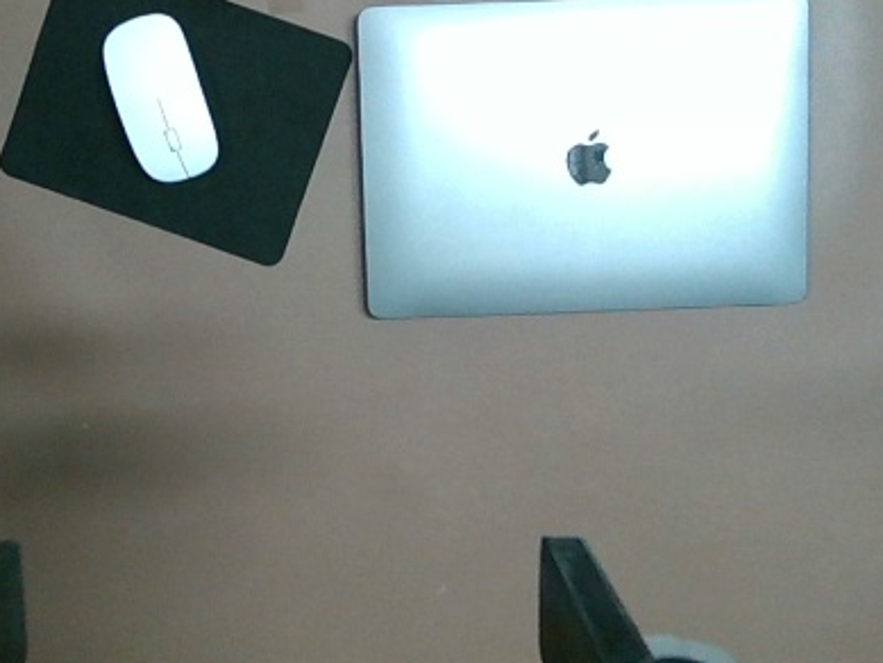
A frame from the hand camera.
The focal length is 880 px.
Held up as a printed transparency and seen from its printed side, which side of the white mouse would the laptop be on, left or right?
A. left B. right
B
Is the strip of image to the left of the white mouse narrower than the strip to its right?
A. no B. yes
B
